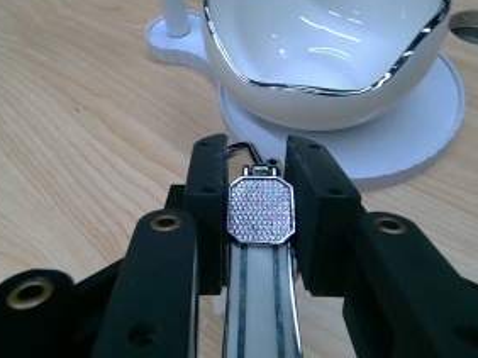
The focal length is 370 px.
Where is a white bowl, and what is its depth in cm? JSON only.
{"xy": [326, 22], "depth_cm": 26.3}
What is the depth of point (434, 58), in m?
0.192
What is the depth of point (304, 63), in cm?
25.2
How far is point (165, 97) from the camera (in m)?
0.293
